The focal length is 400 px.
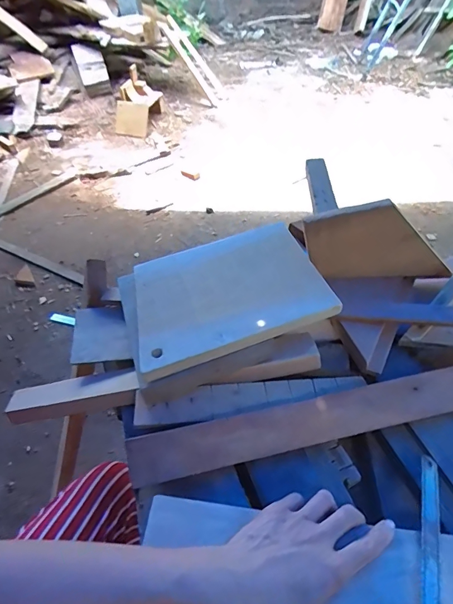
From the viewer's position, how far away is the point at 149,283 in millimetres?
519

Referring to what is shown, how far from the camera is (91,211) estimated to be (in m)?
1.985

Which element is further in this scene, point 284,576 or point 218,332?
point 218,332

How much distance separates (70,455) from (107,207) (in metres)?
1.459

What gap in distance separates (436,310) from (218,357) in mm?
311

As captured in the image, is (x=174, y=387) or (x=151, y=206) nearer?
(x=174, y=387)

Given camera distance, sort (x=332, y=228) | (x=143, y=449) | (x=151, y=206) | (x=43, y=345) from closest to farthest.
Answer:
(x=143, y=449)
(x=332, y=228)
(x=43, y=345)
(x=151, y=206)

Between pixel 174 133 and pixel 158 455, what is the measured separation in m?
2.478

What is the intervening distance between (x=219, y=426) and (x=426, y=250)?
1.283 feet

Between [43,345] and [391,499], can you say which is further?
[43,345]

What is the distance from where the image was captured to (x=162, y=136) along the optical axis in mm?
2498

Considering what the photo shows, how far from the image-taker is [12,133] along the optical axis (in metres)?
2.361

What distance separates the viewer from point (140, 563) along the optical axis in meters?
0.293

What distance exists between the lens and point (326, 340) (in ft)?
1.797

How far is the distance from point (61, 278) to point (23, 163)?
1.080 meters

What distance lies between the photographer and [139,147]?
7.881 ft

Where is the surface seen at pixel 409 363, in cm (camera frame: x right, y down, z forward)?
(25.3, 8.4, 54.7)

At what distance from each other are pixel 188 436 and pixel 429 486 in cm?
25.6

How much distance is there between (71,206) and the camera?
1.977 meters

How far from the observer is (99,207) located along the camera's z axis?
2012mm

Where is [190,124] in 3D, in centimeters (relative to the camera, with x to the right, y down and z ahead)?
(-24.3, -120.2, 268.1)

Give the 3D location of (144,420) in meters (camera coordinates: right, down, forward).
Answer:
(-0.096, 0.139, 0.467)

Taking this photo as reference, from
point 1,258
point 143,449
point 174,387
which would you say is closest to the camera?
point 143,449
